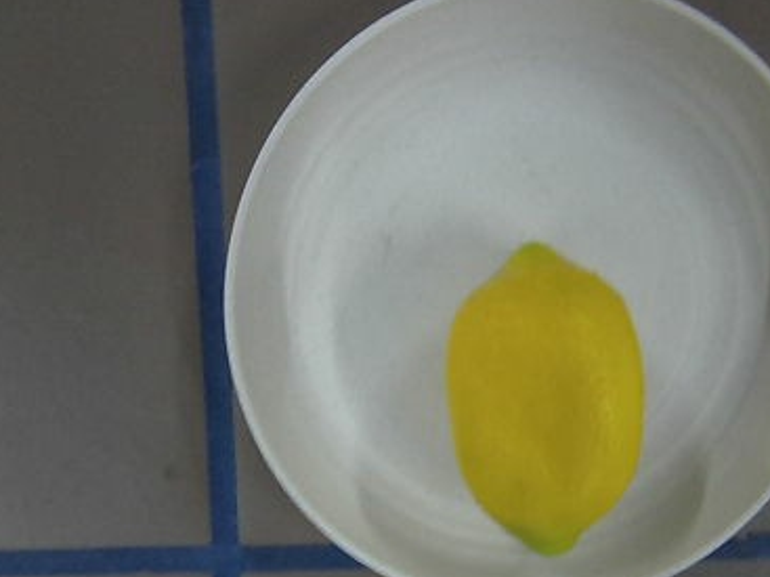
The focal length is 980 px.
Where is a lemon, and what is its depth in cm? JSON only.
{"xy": [544, 349], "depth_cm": 27.5}
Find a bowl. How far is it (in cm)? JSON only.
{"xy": [571, 110], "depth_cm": 31.6}
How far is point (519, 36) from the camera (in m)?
0.30
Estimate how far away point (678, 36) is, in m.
0.29
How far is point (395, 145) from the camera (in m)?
0.32
